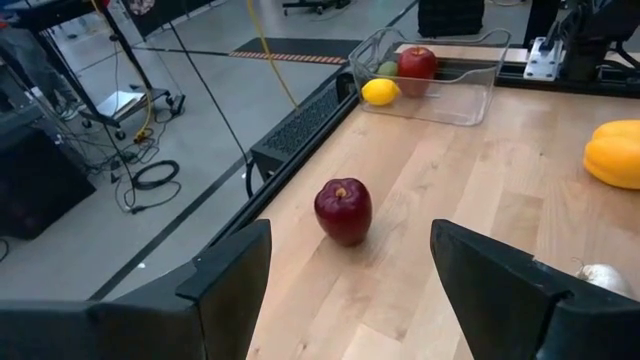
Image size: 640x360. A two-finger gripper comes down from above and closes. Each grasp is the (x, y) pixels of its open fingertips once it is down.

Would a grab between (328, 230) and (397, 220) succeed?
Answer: No

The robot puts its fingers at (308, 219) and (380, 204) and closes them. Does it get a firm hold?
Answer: Yes

